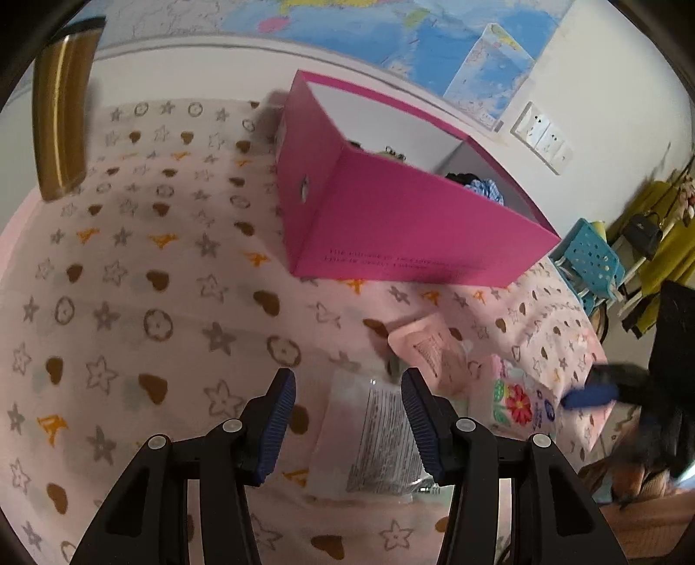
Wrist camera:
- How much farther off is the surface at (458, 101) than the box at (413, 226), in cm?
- approximately 14.5 centimeters
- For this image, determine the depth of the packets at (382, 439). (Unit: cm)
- approximately 13.0 centimeters
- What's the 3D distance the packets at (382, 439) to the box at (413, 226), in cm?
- approximately 13.4 centimeters
